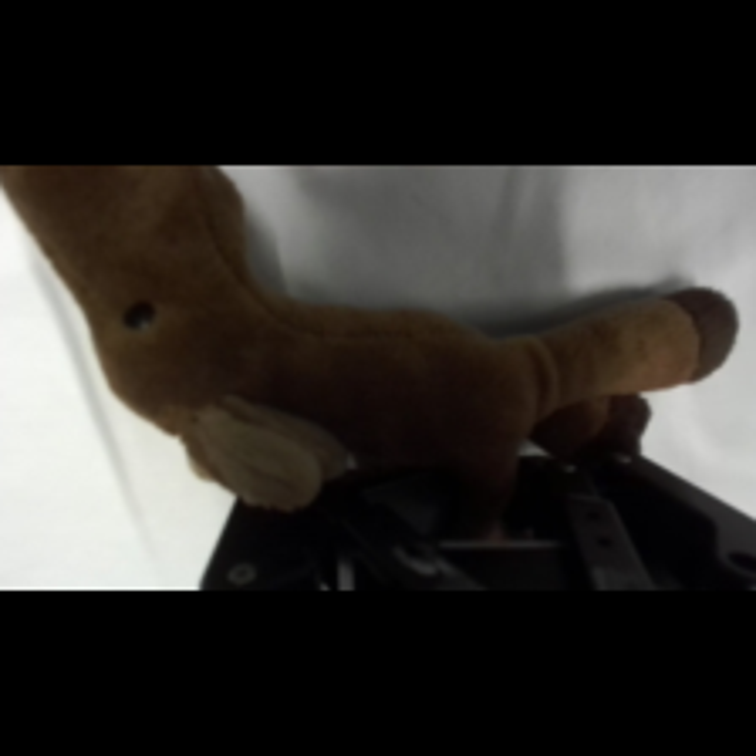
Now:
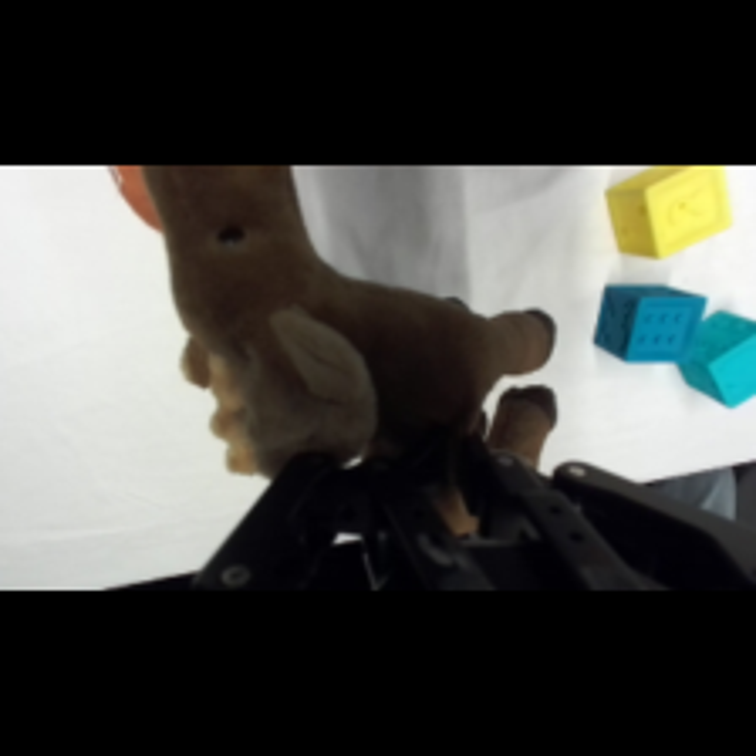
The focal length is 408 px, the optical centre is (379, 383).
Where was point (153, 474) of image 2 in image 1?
out of view
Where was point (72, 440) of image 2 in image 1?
out of view
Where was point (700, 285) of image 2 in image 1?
out of view
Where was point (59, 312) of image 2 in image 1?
out of view
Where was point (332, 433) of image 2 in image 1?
moved
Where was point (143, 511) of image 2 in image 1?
out of view
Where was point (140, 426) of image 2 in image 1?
out of view
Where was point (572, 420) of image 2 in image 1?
out of view
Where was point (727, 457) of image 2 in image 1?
out of view
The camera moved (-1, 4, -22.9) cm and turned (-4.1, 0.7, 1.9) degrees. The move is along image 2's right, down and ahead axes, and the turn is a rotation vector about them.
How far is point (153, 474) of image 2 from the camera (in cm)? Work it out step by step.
In image 1: out of view, so can't triangulate
Depth ≈ 43.9 cm
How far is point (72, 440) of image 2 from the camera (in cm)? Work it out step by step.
In image 1: out of view, so can't triangulate
Depth ≈ 41.8 cm
